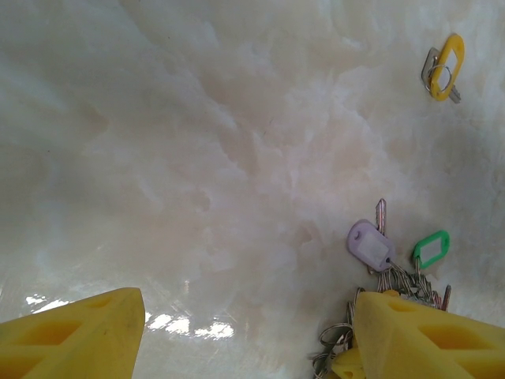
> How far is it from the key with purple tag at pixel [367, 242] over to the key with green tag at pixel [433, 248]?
Roughly 8.2 centimetres.
